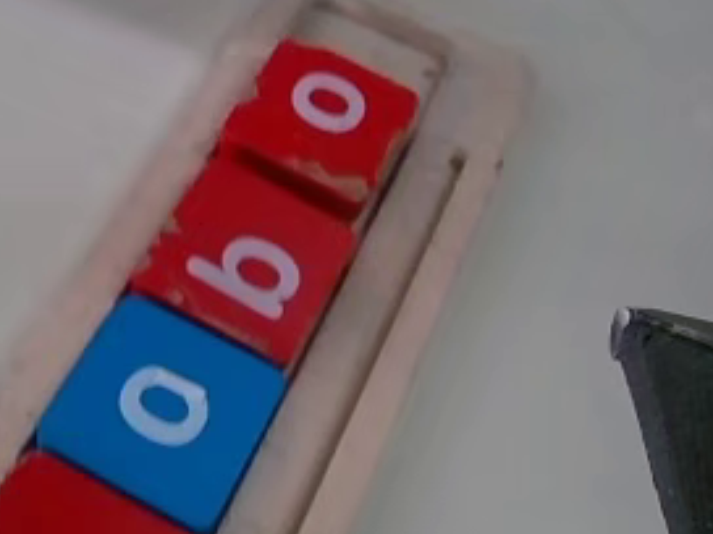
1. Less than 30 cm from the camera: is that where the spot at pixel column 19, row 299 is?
yes
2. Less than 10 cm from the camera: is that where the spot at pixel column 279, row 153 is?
no
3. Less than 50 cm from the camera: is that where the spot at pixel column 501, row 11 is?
yes
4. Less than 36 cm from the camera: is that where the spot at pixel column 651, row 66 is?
yes
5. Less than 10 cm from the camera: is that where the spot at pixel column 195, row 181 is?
no
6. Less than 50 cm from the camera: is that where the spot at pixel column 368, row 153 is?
yes
